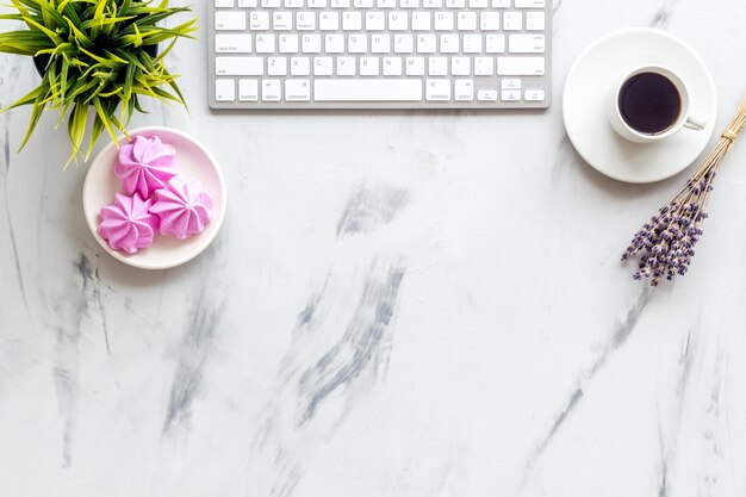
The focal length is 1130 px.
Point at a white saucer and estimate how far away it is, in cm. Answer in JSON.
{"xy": [596, 93], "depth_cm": 93.1}
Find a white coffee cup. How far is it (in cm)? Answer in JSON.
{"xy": [666, 131], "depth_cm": 89.8}
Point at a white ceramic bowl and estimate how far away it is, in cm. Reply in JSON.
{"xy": [185, 167], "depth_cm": 92.8}
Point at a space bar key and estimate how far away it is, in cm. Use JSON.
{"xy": [367, 89], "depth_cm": 93.0}
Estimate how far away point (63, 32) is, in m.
0.829
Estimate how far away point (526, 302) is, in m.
0.952
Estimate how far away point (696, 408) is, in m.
0.960
